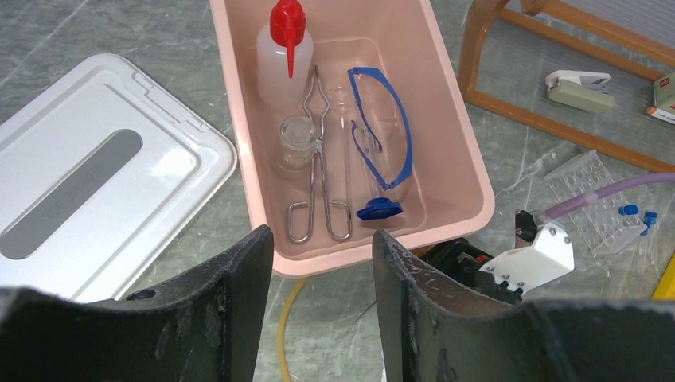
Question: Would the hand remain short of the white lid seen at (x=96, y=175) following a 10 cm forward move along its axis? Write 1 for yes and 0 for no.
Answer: 1

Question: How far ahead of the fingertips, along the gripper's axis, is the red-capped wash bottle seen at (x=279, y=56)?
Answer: 24.0 cm

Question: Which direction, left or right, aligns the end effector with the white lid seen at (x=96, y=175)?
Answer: left

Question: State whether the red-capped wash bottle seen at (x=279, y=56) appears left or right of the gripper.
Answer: left

